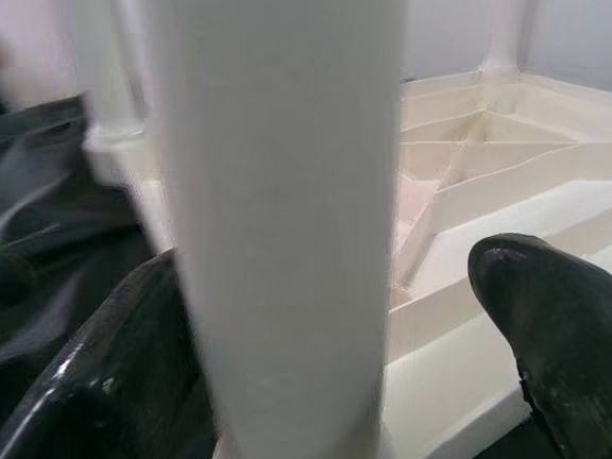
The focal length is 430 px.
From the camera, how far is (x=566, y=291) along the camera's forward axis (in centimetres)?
6.9

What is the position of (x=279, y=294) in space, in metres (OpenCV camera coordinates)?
(-0.004, 0.009, 0.063)

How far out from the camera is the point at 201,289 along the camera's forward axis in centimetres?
6.7

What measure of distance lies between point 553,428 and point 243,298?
0.177 feet

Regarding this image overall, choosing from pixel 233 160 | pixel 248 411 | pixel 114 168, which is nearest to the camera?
pixel 233 160

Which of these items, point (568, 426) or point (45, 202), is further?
point (45, 202)

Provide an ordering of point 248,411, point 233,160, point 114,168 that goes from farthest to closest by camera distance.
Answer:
point 114,168 → point 248,411 → point 233,160

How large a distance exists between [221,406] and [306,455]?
0.018 meters

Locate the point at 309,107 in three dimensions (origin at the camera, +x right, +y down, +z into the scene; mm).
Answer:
(0, -15, 52)

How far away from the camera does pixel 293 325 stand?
6.4 centimetres

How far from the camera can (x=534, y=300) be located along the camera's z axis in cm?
7.5

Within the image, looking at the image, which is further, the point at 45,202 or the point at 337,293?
the point at 45,202

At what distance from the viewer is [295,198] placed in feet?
0.183

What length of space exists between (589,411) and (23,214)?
1.233ft

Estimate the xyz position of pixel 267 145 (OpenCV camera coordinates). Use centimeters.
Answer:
(-0.5, -1.1, 5.4)

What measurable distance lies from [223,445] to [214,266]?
42 millimetres

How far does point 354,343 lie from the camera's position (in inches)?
2.68

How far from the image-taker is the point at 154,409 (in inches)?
2.51

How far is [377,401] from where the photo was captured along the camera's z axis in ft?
0.274

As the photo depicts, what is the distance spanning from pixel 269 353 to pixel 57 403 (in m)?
0.029

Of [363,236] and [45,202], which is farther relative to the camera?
[45,202]

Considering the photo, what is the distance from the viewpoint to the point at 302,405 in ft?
0.238
